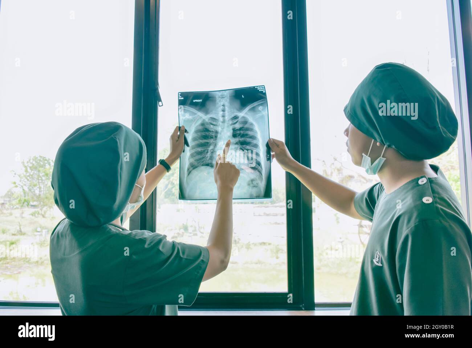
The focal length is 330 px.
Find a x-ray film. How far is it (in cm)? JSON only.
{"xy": [214, 135], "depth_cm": 124.7}
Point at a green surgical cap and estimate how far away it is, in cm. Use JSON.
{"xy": [402, 112], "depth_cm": 85.1}
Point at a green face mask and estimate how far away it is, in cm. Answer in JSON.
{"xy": [373, 165], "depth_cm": 95.6}
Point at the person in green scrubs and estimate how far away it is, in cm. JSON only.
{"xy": [114, 248], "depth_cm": 84.2}
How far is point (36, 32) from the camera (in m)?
1.46
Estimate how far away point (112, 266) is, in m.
0.83
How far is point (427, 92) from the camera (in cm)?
85.6
